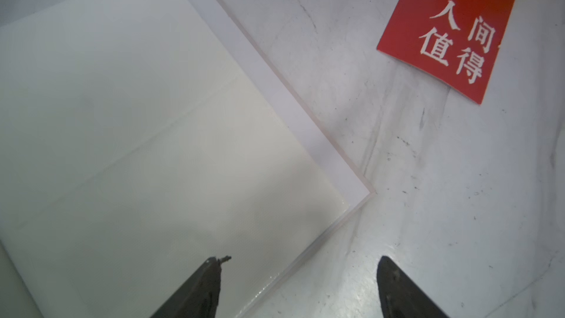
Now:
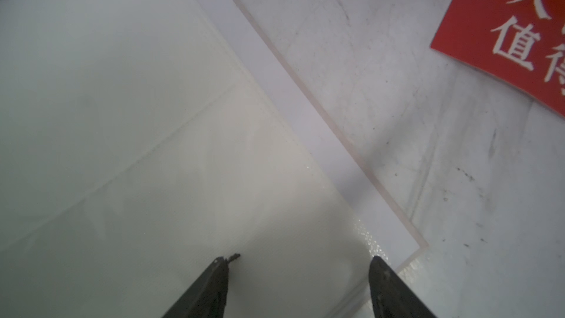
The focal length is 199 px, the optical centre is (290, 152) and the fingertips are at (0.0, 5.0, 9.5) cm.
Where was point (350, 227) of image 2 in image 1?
[319, 181]
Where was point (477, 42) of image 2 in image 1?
[409, 45]
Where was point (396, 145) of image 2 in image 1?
[353, 121]
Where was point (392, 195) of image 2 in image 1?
[350, 157]
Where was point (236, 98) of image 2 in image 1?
[231, 88]
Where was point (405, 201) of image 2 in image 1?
[359, 161]
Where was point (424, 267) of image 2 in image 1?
[373, 208]
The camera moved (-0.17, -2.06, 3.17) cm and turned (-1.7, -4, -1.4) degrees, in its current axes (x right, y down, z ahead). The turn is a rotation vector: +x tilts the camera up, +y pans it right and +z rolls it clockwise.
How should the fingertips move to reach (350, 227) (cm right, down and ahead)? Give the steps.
Match in image 1: (319, 181)
Lens distortion: small
Without the rotation = (319, 181) rotated by (1.7, 4, 1.4) degrees = (333, 176)
Parallax in y = 176 - 227 = -51 px
Pixels from centre = 176 - 152 = 24 px
Depth = (focal length * move down - pixels from centre * move ahead) / parallax = (199 * (-2.06) - 24 * 3.17) / (-51) = (-409.94 - 76.08) / (-51) = -486.02 / (-51) = 9.5 cm
Right of the camera ~ 2.8 cm
Down from the camera ~ 3.3 cm
Offset = (right, down, depth) - fingertips = (2.8, 3.3, 9.5) - (0.0, 5.0, 9.5) = (2.8, -1.7, 0.0) cm
Between the fingers? maybe
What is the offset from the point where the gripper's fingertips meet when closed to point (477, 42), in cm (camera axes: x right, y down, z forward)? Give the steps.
Match in image 1: (409, 45)
Lens distortion: small
Without the rotation = (409, 45) rotated by (1.7, 4, 1.4) degrees = (434, 35)
Parallax in x = 434 - 477 = -43 px
Pixels from centre = 434 - 290 = 144 px
Depth = (focal length * move right - pixels from centre * move ahead) / parallax = (199 * (-0.17) - 144 * 3.17) / (-43) = (-33.83 - 456.48) / (-43) = -490.31 / (-43) = 11.4 cm
Right of the camera ~ 10.8 cm
Down from the camera ~ -6.0 cm
Offset = (right, down, depth) - fingertips = (10.8, -6.0, 11.4) - (0.0, 5.0, 9.5) = (10.8, -11.0, 1.9) cm
Between the fingers? no
